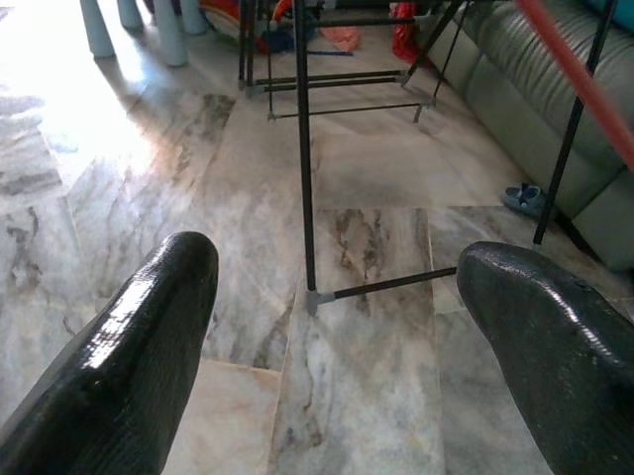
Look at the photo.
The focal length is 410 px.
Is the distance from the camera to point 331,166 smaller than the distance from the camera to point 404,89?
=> Yep
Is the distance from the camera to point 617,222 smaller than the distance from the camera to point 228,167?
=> Yep
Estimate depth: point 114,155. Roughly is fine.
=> 105 centimeters
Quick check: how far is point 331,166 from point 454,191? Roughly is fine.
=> 34 centimeters
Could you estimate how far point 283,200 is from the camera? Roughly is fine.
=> 101 centimeters
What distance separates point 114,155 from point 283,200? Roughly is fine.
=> 47 centimeters
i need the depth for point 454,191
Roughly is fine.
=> 109 centimeters
